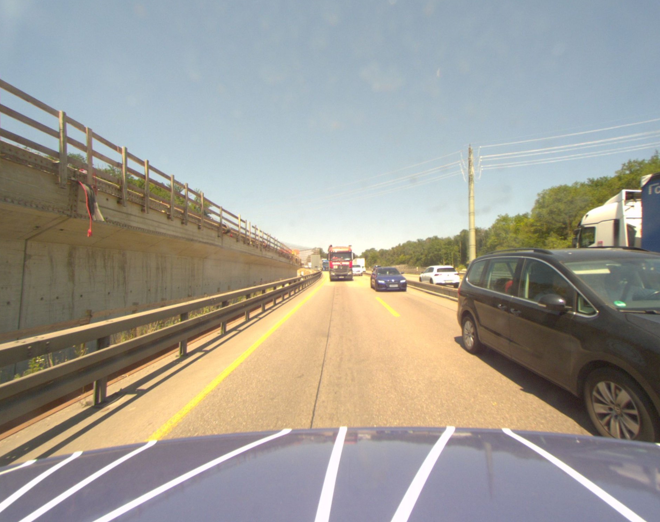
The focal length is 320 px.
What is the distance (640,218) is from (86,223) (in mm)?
15077

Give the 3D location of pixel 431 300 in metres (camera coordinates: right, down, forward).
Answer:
(4.70, 1.83, 14.42)

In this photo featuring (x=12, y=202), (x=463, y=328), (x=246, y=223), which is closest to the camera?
(x=463, y=328)

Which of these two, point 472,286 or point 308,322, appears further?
point 308,322

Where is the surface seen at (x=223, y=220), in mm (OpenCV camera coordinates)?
(-5822, -2224, 17845)

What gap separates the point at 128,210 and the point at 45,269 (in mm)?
2621

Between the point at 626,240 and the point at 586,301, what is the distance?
25.8ft

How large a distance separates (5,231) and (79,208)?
4.82ft

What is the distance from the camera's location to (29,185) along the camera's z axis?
6868mm

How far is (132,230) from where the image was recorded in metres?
10.2

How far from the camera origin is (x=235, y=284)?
23555mm

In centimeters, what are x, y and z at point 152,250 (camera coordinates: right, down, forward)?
(-670, -39, 1233)

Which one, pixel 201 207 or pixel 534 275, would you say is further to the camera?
pixel 201 207

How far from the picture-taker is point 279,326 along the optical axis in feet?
29.8

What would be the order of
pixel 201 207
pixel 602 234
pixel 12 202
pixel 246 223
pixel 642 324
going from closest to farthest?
pixel 642 324, pixel 12 202, pixel 602 234, pixel 201 207, pixel 246 223

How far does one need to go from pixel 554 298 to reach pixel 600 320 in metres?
1.42

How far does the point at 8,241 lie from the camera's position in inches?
288

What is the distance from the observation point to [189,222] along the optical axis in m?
14.0

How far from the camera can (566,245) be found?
62814mm

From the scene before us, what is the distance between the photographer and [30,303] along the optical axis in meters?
7.96

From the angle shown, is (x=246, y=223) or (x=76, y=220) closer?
(x=76, y=220)

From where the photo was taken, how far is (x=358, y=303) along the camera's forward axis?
13.7 metres

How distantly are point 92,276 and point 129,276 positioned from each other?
169cm
